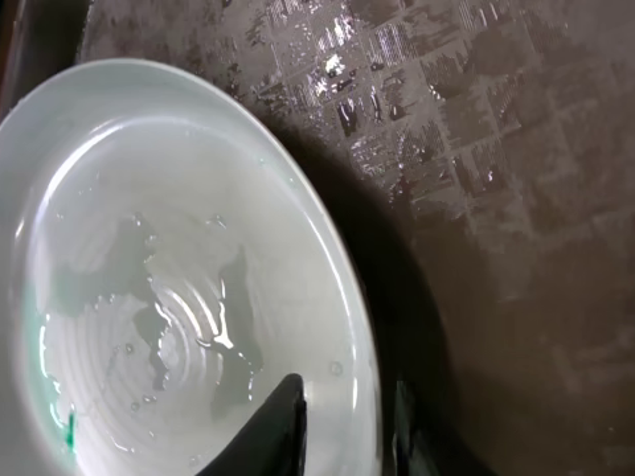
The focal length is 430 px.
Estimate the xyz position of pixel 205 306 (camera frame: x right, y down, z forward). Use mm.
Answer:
(-34, 21, 135)

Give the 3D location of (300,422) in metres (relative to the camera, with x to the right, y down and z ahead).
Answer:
(-0.003, 0.038, 0.089)

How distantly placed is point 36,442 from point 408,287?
159 mm

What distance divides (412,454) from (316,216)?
65mm

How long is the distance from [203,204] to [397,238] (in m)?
0.06

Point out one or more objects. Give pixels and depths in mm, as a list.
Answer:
- tray floor (565, 198): 93 mm

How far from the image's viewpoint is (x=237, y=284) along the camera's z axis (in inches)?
5.09

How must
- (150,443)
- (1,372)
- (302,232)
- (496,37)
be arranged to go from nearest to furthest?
(496,37)
(302,232)
(150,443)
(1,372)

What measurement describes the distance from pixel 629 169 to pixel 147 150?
13.4cm

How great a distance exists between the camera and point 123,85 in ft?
0.44

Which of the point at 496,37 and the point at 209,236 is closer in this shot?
the point at 496,37

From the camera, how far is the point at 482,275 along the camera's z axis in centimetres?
10.3

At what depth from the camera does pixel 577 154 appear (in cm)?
9.1

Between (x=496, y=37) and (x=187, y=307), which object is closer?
(x=496, y=37)

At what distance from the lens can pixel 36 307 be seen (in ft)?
0.58

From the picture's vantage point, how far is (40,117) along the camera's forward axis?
15.1 centimetres

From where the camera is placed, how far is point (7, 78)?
0.19 meters

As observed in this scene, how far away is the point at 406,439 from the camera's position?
0.07m
